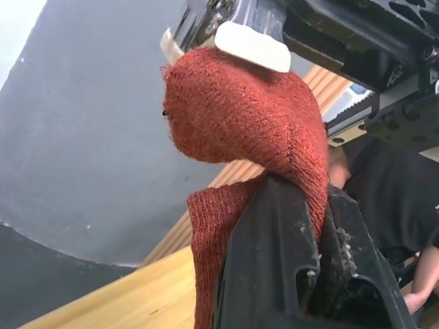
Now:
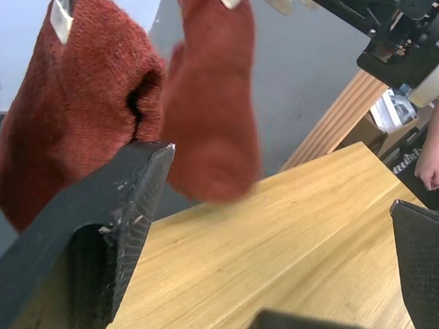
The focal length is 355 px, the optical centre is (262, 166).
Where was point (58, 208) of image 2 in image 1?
on the gripper
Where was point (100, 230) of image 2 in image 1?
on the gripper
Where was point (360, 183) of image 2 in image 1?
hidden
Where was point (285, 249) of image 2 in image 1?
out of view
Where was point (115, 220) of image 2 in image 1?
on the gripper
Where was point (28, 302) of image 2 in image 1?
on the gripper
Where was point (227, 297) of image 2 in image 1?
out of view
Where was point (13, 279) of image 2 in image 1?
on the gripper
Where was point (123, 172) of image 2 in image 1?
on the gripper
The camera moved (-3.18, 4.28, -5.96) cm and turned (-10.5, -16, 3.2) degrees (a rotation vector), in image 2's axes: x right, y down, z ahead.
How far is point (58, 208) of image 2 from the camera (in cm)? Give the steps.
Same point in image 1: it moves with the camera, so can't triangulate
Depth by eye ≈ 6.4 cm
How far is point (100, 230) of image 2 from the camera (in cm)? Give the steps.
Same point in image 1: it moves with the camera, so can't triangulate
Depth by eye ≈ 6.2 cm
